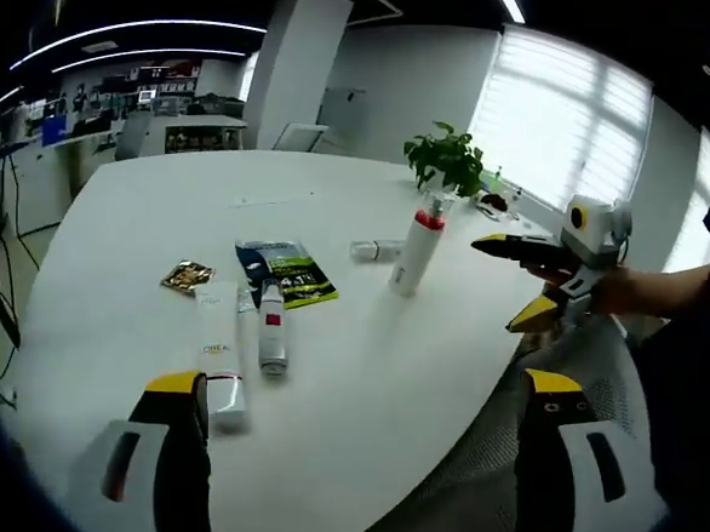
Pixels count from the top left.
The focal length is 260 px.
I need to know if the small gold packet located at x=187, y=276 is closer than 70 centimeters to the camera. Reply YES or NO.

YES

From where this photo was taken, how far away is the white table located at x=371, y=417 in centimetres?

Somewhere near 22.0 centimeters.

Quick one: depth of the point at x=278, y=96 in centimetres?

Its depth is about 228.6 centimeters.

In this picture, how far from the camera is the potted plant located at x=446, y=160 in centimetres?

It's roughly 92.4 centimeters from the lens.

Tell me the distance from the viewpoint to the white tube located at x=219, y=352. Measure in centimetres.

Its depth is about 20.3 centimeters.

